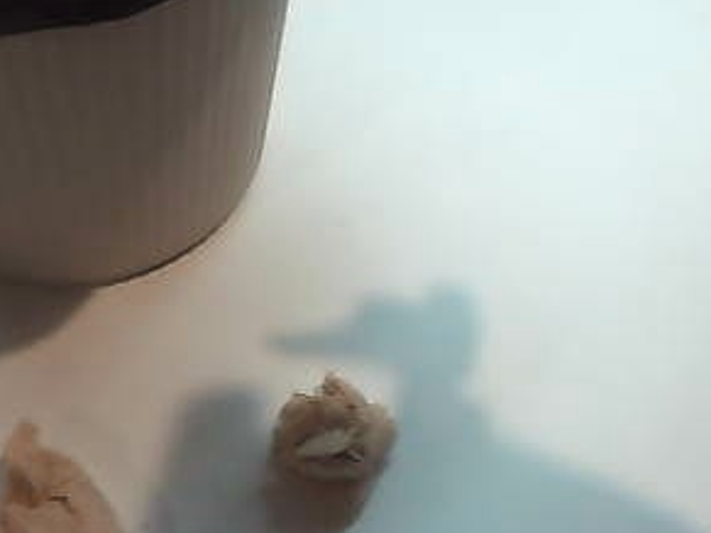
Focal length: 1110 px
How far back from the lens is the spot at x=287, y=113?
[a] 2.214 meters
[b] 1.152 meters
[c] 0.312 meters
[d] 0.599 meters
[d] 0.599 meters
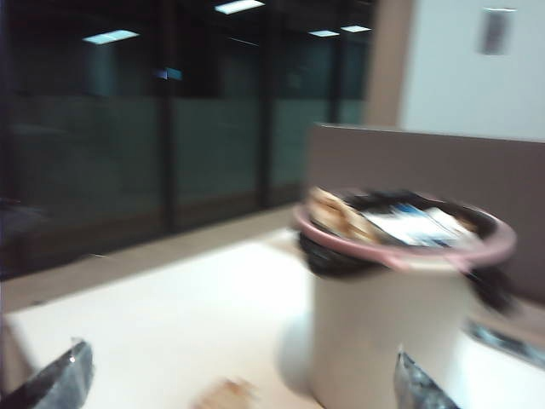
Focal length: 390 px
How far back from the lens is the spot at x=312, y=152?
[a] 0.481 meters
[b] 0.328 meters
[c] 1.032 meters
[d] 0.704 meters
[c] 1.032 meters
